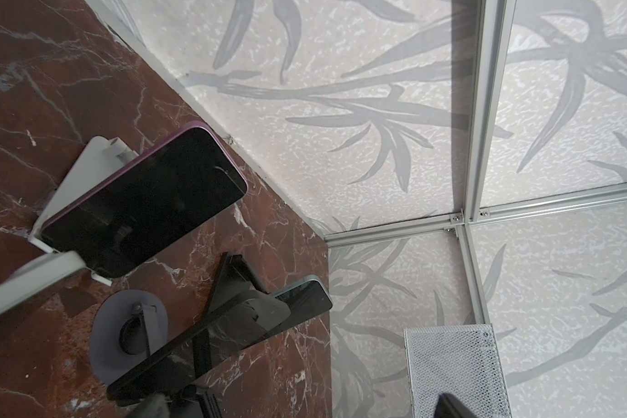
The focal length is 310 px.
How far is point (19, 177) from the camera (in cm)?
23.6
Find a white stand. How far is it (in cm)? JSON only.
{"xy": [106, 155], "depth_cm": 29.1}
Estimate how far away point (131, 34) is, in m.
0.370
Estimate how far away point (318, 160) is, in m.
0.620
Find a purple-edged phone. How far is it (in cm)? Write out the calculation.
Pixel: (182, 182)
Opposite edges: (118, 171), (167, 246)
Apparent size = sqrt((167 - 118)**2 + (246 - 171)**2) = 90 px
Actual size ~ 7.1 cm
Depth = focal length * actual size / apparent size = 310 * 7.1 / 90 = 24.5 cm
